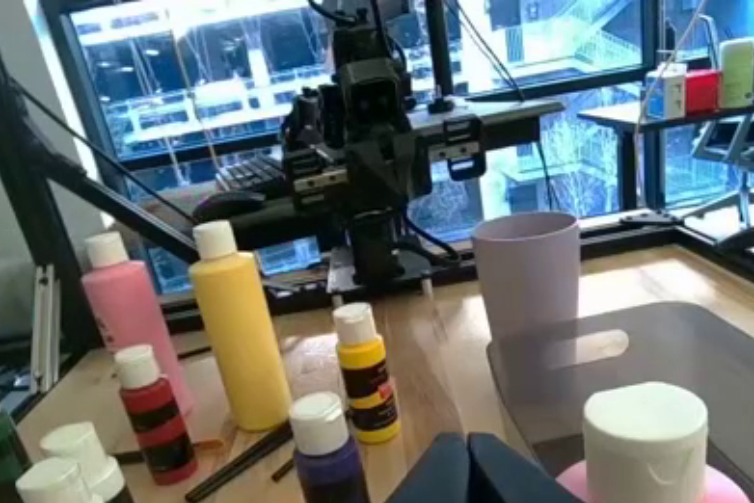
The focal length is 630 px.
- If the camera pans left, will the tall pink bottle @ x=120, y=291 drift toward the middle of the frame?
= yes
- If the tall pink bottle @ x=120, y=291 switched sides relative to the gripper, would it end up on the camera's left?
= no
